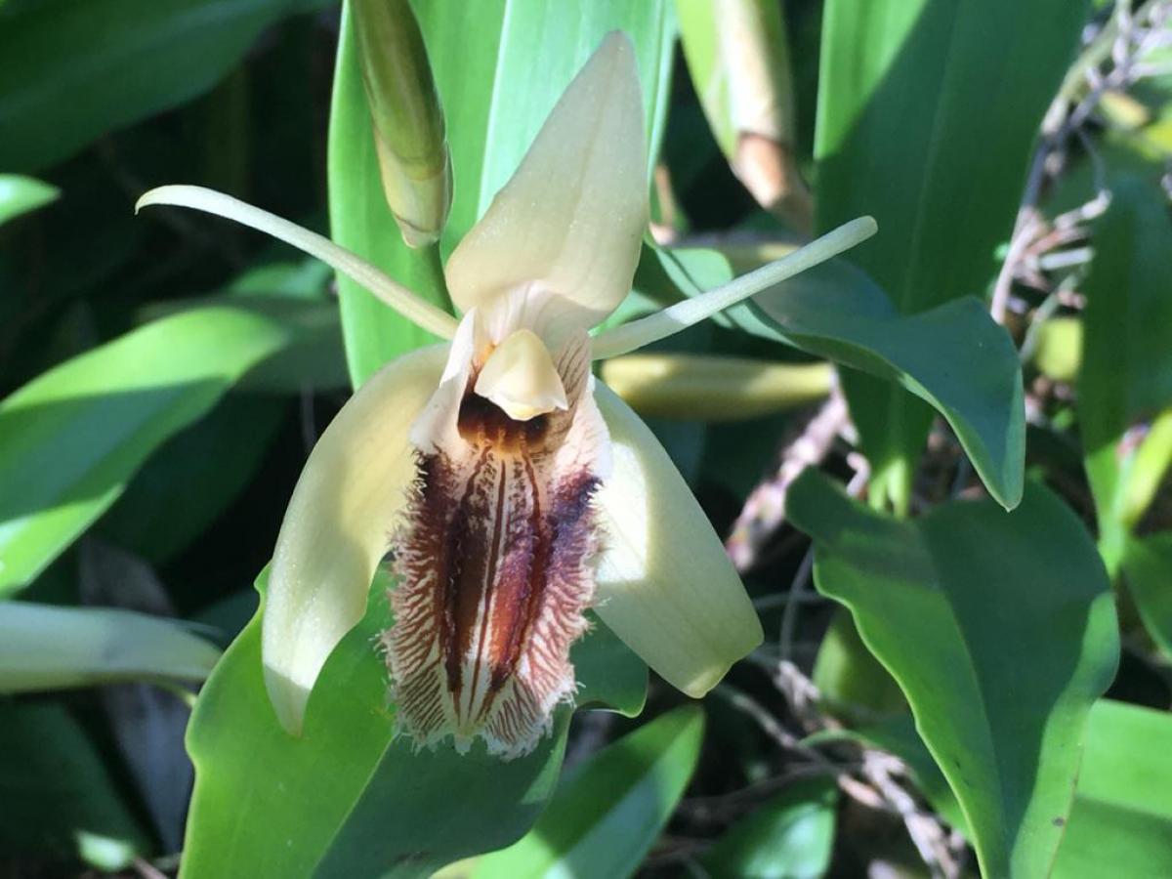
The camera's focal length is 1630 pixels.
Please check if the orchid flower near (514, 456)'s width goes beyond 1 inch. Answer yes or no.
Yes

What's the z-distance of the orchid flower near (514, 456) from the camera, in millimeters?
~152 millimeters

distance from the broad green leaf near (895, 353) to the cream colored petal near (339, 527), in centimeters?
~5.2 centimeters

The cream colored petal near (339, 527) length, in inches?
~1.4 inches

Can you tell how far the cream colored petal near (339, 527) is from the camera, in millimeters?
~145 millimeters

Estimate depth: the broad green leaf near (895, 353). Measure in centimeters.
~14.7 centimeters

